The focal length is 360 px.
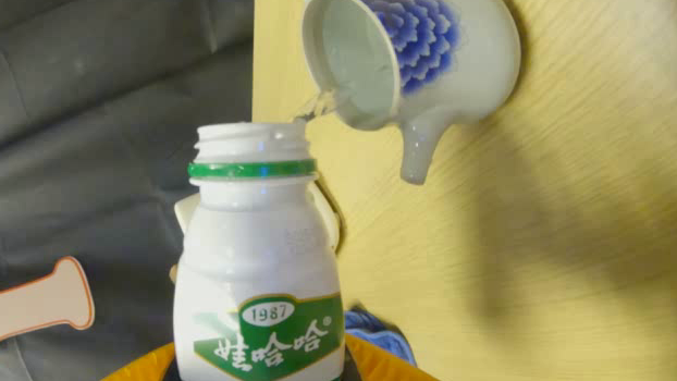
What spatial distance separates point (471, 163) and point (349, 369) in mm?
167

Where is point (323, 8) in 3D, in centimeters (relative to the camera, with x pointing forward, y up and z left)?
(14.4, 9.6, 0.2)

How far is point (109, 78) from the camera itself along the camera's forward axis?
54.0cm

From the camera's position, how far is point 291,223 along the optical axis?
3.78 inches

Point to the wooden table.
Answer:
(623, 250)

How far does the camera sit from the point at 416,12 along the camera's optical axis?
0.392 ft

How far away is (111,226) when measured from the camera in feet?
1.859

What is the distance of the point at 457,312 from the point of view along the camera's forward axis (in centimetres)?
30.5

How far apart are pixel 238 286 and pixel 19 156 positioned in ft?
2.409

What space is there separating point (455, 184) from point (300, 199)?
0.175 metres

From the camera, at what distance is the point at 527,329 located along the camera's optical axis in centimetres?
22.8

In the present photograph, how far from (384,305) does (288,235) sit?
38.7 cm

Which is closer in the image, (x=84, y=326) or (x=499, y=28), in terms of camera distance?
(x=499, y=28)

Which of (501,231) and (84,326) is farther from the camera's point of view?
(84,326)

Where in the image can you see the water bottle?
(259, 305)

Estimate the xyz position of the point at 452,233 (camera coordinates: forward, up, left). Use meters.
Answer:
(0.274, -0.039, -0.094)

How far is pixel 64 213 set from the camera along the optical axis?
54.0 centimetres

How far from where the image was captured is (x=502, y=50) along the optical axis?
134 millimetres

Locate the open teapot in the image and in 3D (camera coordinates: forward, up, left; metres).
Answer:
(416, 54), at (0.122, 0.057, -0.032)
